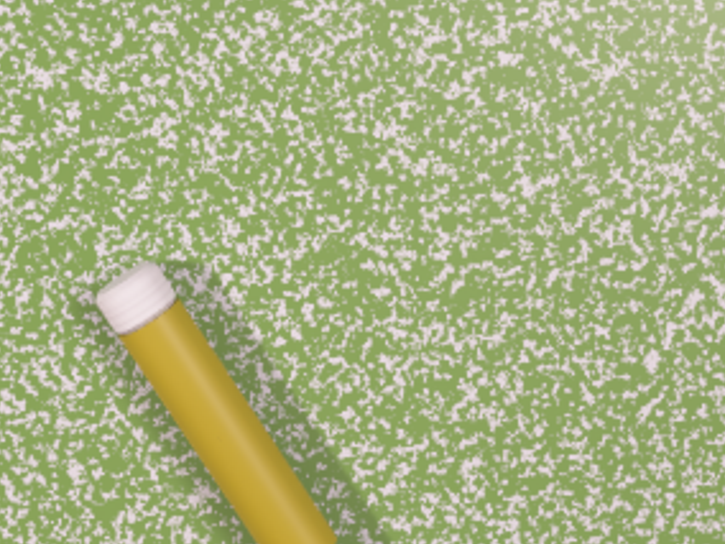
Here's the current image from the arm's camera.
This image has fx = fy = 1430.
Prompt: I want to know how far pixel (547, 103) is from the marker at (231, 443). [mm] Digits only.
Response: 90

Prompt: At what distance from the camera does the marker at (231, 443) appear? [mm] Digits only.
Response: 271

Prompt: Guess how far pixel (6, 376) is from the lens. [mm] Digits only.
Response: 276

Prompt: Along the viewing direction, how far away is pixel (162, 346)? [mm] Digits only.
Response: 266

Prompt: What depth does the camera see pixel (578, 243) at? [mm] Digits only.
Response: 292

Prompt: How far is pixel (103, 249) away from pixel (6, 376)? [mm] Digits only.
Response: 32

